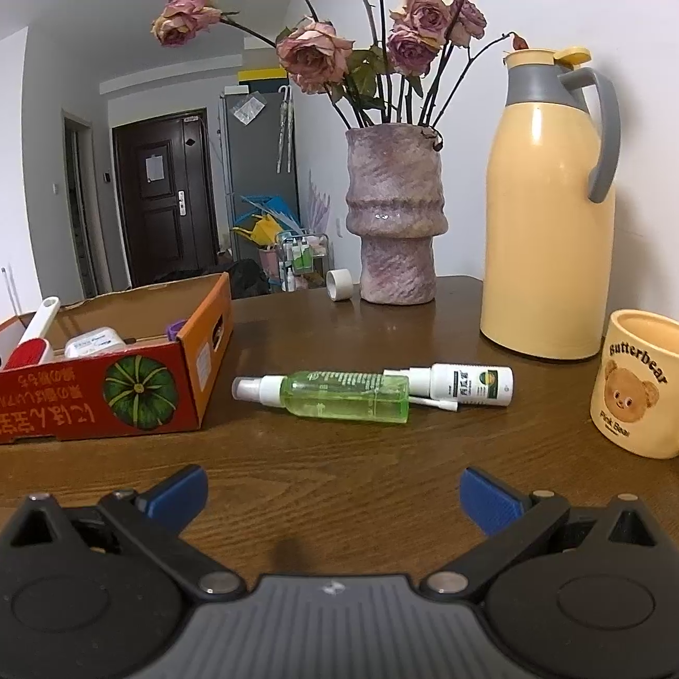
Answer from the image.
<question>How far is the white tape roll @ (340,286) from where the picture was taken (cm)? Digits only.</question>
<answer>53.1</answer>
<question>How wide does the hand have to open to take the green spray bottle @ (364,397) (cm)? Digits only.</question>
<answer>3.2</answer>
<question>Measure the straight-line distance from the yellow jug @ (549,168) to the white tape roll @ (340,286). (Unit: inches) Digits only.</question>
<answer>12.8</answer>
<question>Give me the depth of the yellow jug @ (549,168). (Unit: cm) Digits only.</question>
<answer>26.8</answer>
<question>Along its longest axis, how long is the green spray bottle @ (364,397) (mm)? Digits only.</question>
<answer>129</answer>
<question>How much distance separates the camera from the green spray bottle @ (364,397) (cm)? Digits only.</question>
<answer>26.4</answer>
